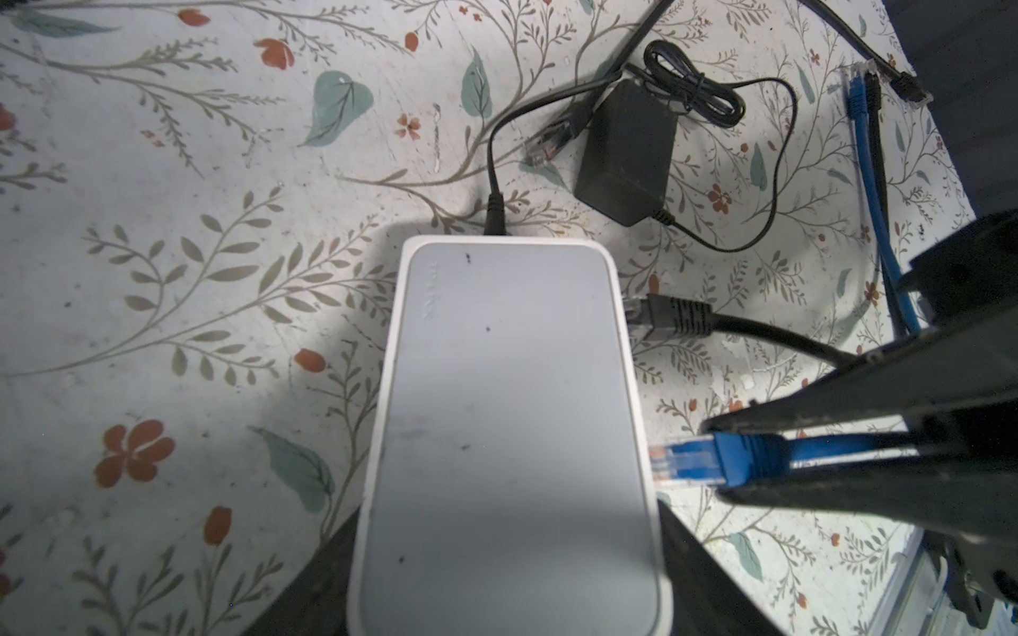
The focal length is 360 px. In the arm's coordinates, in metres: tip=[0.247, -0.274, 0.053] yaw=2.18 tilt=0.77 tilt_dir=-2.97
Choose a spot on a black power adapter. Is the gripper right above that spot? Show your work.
Black power adapter: pixel (631, 142)
Where the gripper would land: (506, 525)
Offset right in the picture ≈ 0.065 m
Offset up in the picture ≈ 0.134 m
Picture right, in the arm's axes = (cos(yaw), sin(yaw)) = (cos(2.18), sin(2.18)) = (-0.572, 0.820)
Picture up, in the arm's axes = (-sin(yaw), cos(yaw)) = (-0.820, -0.572)
Move = offset right * picture right + offset up * picture up = 0.065 * (-0.572, 0.820) + 0.134 * (-0.820, -0.572) = (-0.147, -0.023) m
New position = tip + move = (0.247, -0.274) + (-0.147, -0.023) = (0.100, -0.297) m
Distance to move = sqrt((-0.147)^2 + (-0.023)^2) = 0.149 m
Lined up (within 0.02 m)? 0.149 >= 0.02, so no
